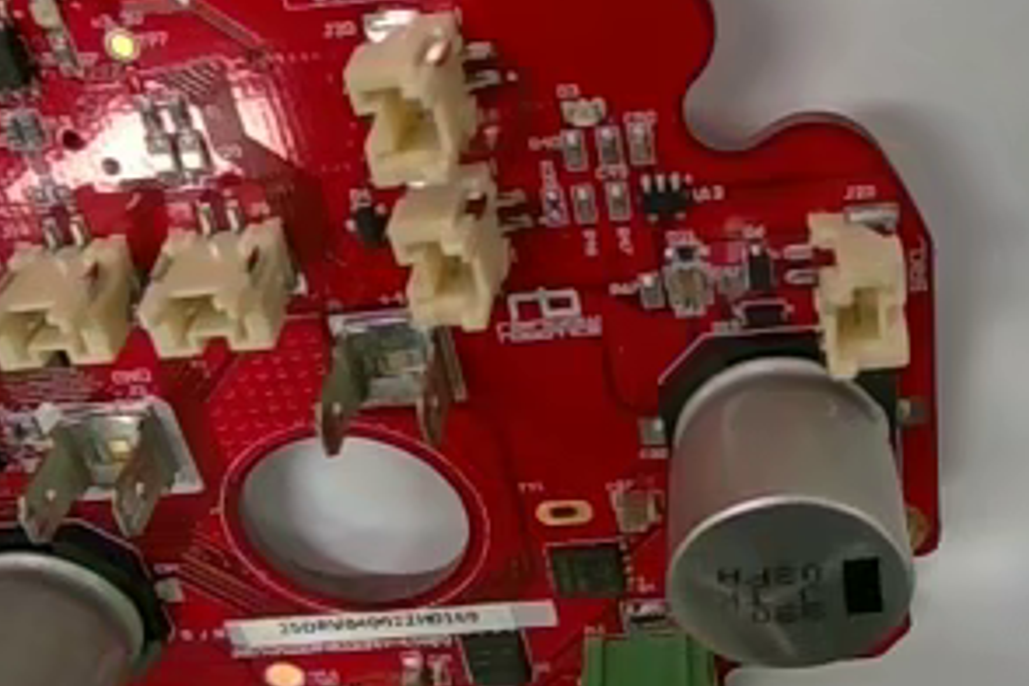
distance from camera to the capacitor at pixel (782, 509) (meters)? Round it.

0.08

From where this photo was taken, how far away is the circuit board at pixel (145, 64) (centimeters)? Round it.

9

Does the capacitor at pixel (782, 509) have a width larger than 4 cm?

No

